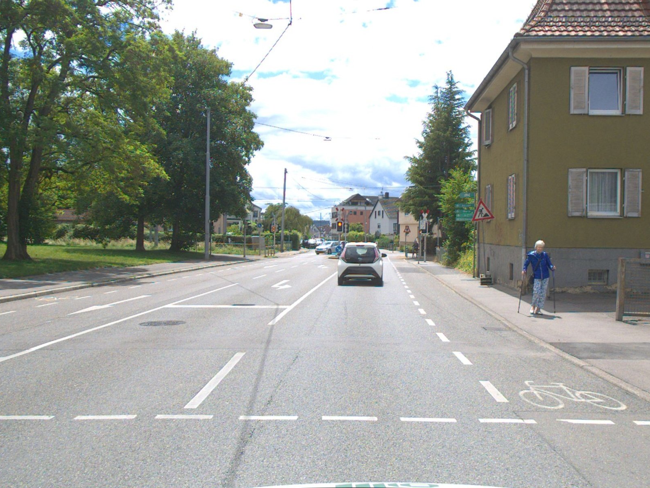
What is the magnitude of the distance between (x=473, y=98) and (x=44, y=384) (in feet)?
71.3

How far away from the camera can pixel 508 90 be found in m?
21.9

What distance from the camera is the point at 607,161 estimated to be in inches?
701

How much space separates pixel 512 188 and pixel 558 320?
8493 millimetres

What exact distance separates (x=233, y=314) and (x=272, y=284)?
9.53m

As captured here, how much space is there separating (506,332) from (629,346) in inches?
92.8

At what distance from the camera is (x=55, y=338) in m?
10.5

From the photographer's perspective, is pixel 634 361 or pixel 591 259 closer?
pixel 634 361

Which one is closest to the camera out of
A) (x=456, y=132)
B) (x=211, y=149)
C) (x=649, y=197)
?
(x=649, y=197)

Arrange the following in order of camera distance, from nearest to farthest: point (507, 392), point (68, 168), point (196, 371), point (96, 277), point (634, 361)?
point (507, 392), point (196, 371), point (634, 361), point (96, 277), point (68, 168)

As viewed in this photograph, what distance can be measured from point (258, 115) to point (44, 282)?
112 feet

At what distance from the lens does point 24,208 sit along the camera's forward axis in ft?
98.4

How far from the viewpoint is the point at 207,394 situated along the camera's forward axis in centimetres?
660

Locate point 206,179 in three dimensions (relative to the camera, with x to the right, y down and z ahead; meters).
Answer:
(-8.44, -4.39, 47.27)

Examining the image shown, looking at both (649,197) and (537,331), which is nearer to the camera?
(537,331)

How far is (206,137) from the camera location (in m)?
48.1

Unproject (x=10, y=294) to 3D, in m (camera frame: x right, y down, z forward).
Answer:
(-8.58, 1.30, 18.30)

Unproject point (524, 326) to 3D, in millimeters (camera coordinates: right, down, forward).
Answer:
(3762, 1487, 12243)

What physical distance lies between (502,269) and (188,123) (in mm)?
31909

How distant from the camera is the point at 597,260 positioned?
17881 millimetres

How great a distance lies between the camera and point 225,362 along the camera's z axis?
8.40 meters

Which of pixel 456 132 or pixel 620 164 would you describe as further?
pixel 456 132

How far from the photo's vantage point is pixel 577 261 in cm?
1837
